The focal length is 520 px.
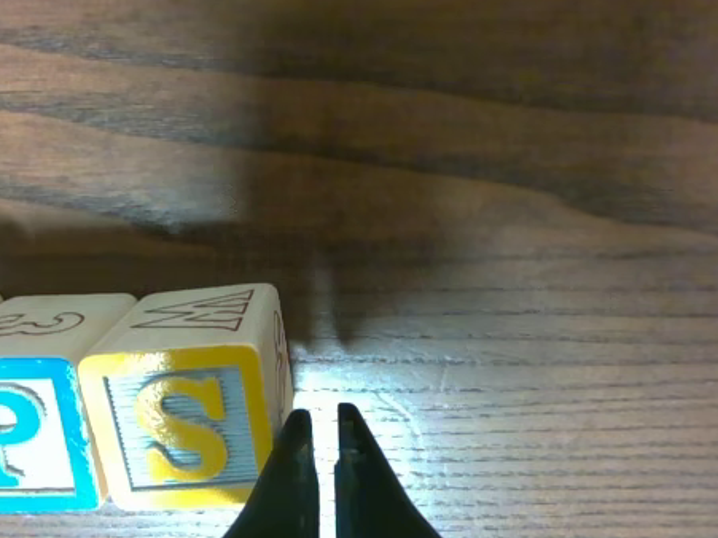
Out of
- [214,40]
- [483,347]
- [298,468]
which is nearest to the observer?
[298,468]

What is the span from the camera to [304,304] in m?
0.109

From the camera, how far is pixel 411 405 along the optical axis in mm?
117

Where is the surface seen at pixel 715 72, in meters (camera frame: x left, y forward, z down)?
(-0.065, 0.100, -0.036)

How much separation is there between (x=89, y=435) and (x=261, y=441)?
0.029 meters

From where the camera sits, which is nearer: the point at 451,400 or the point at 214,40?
the point at 214,40

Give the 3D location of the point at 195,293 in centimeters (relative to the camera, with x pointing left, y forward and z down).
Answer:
(3.4, 10.4, 0.5)

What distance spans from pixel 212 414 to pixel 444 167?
0.205 feet

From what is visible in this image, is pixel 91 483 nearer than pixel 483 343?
Yes

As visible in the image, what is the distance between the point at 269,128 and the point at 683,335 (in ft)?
0.315

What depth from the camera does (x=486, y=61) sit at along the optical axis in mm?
97

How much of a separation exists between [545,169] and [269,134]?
54mm

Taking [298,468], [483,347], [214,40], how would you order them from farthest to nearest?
[483,347]
[214,40]
[298,468]

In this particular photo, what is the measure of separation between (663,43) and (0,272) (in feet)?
0.454

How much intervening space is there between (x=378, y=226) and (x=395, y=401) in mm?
40

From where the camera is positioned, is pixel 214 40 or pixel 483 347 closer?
pixel 214 40

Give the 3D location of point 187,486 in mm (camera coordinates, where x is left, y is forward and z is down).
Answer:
(29, 85, 37)

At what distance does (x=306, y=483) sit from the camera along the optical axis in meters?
0.071

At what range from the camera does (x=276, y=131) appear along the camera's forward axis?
99mm

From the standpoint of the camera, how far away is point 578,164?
4.08 inches

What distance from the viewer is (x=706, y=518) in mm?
128

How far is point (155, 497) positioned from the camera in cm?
8.5

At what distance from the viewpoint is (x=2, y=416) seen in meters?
0.081
